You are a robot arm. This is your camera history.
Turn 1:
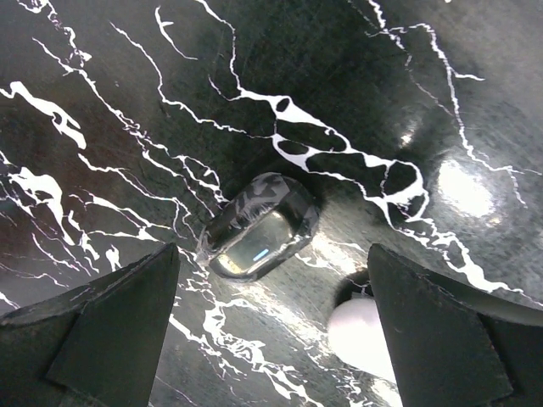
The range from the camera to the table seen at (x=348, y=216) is 164 millimeters.
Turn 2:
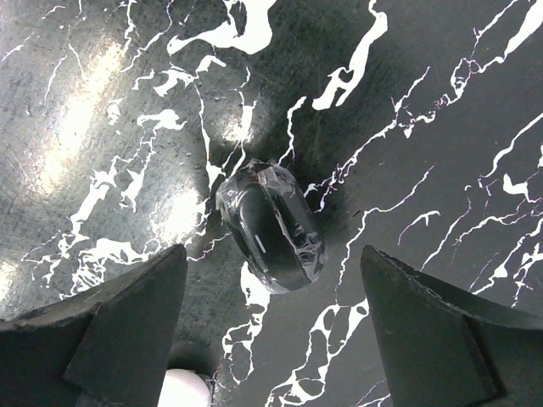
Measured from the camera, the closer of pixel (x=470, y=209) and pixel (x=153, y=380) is pixel (x=153, y=380).
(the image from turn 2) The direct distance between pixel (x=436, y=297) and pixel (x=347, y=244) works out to 100 millimeters.
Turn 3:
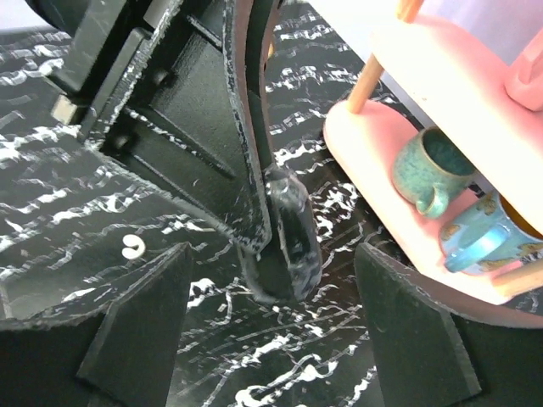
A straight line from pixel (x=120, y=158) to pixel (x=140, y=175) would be 10 millimeters long.
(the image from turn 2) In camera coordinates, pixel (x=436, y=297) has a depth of 84 millimeters.
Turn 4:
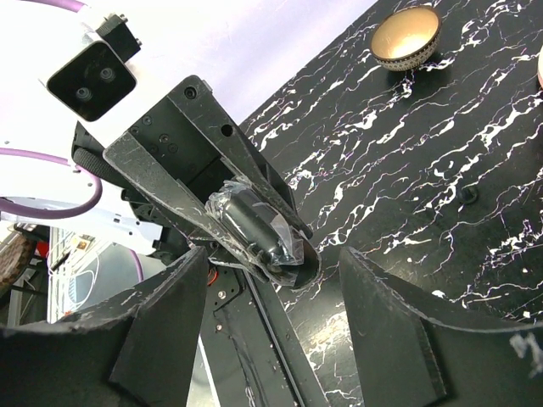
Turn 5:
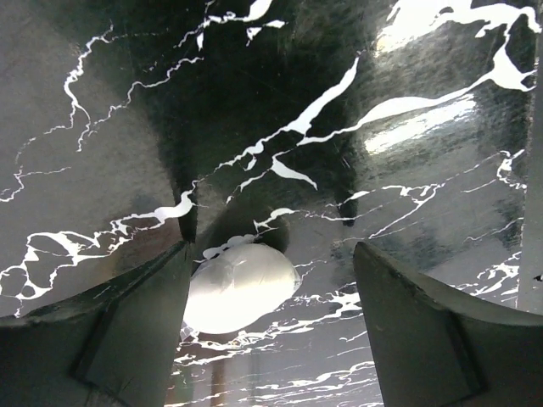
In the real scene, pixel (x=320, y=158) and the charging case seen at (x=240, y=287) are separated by 62 millimeters, point to point.
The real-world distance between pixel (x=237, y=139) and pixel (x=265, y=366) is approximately 246 millimeters.
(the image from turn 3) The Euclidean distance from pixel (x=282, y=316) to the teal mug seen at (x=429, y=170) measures 268 millimeters.
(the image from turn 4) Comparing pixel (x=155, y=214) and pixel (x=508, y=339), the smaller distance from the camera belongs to pixel (x=508, y=339).
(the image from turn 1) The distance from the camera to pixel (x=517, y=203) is 141 millimeters.
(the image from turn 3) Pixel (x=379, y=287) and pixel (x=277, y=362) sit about 300 millimeters from each other.
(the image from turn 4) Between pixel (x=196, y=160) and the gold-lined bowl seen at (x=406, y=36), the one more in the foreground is pixel (x=196, y=160).
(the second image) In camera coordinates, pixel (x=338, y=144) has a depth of 169 millimeters.
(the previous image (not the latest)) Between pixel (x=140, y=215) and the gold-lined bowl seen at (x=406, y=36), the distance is 514 millimeters.
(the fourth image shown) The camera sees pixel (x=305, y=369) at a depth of 464 millimeters.
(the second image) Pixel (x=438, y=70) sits 160 millimeters from the camera.
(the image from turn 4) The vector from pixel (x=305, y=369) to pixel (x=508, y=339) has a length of 470 millimeters.
